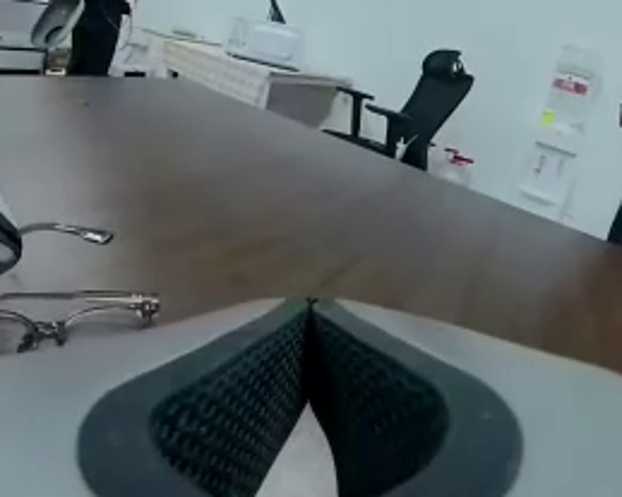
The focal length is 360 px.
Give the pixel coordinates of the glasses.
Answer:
(49,313)

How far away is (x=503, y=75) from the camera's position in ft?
6.143

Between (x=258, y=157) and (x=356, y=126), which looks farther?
(x=356, y=126)

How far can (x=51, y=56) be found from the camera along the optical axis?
9.021ft

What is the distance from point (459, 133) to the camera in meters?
2.146

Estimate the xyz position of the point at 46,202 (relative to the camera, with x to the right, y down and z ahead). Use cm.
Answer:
(-25.8, -2.9, 31.4)

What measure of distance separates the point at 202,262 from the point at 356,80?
2.474 m

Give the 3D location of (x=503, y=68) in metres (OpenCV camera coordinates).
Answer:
(1.200, -1.032, 1.858)

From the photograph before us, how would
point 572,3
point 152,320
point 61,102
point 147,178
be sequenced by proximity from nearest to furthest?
point 152,320 → point 147,178 → point 61,102 → point 572,3

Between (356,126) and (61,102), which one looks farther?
(356,126)

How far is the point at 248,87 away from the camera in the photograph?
1.780 meters

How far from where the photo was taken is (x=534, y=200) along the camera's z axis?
191.4 centimetres

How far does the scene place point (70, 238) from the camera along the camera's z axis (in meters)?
0.286

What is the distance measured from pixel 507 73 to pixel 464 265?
2.065m

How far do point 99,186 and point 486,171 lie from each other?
225.2 cm

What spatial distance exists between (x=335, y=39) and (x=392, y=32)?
18.75 inches

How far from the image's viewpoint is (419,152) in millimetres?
1786

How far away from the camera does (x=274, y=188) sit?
1.541ft
